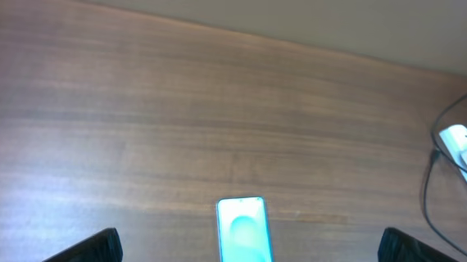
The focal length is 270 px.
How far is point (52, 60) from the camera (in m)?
0.427
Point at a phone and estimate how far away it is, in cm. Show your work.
Location: (245, 245)
Opposite edges: (219, 249), (271, 244)
Span in the image = √((271 − 219)² + (249 − 244)²) = 52 px
Real span ≈ 7.2 cm
Depth = focal length × real span ÷ span in the image = 270 × 7.2 ÷ 52 = 37.4 cm
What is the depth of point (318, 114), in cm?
50.5
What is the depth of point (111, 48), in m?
0.463
